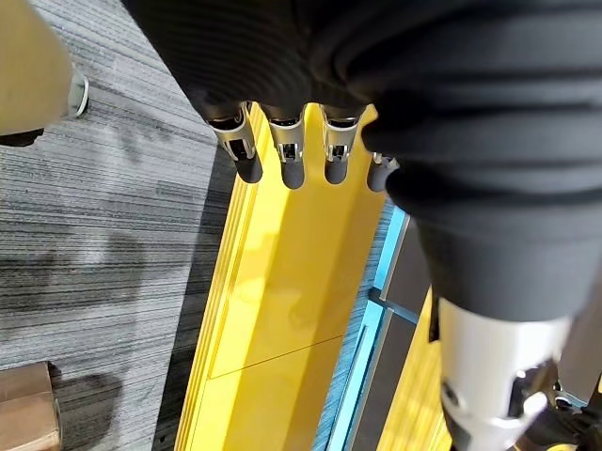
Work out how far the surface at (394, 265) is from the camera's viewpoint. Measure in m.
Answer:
1.055 metres
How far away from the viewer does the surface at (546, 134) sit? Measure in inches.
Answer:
1.7 inches
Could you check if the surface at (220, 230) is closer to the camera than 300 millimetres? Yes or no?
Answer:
no
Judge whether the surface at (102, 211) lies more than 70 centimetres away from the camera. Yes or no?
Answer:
no
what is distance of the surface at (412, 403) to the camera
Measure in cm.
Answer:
28.8 centimetres
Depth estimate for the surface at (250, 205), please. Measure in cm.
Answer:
45.4 centimetres
